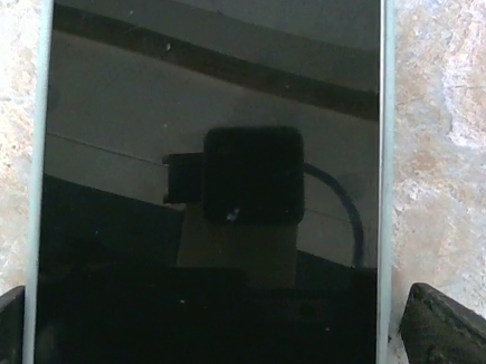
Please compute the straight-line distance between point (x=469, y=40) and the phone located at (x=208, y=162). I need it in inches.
around 2.7 inches

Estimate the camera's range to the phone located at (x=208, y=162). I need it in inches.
around 3.5 inches

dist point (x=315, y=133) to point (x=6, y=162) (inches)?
around 2.8 inches

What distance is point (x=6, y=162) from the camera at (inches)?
around 3.9 inches

